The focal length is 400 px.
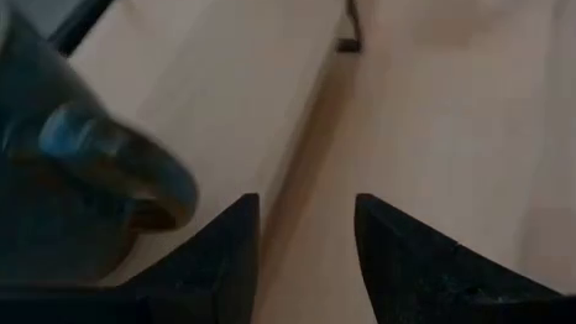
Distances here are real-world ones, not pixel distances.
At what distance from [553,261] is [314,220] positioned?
11.8 centimetres

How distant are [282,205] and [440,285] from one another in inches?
7.11

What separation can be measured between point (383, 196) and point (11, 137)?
0.596 feet

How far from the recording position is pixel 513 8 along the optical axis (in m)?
0.279

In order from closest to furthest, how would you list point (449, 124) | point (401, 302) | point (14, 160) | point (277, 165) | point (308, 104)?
point (401, 302)
point (14, 160)
point (277, 165)
point (308, 104)
point (449, 124)

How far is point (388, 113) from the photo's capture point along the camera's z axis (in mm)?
259

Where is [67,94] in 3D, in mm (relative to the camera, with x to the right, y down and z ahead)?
(-71, -22, 125)

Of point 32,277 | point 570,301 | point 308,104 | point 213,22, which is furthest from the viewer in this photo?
point 213,22

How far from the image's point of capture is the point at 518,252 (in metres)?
0.199

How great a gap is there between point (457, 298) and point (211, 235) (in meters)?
0.045

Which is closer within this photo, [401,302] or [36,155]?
[401,302]

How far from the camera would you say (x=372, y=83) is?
0.901 ft

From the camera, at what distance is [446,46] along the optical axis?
276 mm

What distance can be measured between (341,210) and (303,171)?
0.036 meters

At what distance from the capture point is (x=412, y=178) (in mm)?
232

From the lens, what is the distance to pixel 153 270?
2.60 inches

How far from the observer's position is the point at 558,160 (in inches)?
8.60

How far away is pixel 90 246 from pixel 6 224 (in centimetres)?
3.3

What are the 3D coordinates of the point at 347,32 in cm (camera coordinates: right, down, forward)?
(4.3, -9.4, 28.7)

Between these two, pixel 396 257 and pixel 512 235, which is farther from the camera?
pixel 512 235

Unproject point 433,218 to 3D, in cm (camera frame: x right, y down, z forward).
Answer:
(7.8, 3.0, 21.8)

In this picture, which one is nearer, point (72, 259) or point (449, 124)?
point (72, 259)

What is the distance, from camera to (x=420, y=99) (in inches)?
10.19
